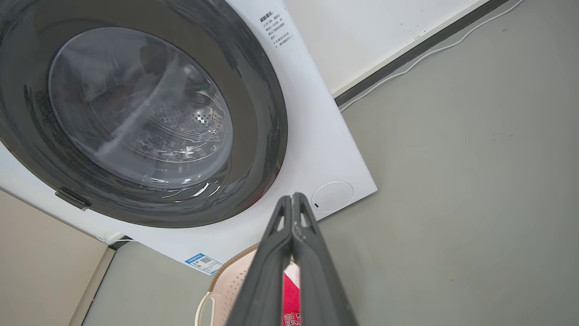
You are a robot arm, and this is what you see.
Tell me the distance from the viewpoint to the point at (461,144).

53.3 cm

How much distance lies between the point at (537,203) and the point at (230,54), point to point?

57.7 cm

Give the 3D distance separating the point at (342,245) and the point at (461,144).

38.3 cm

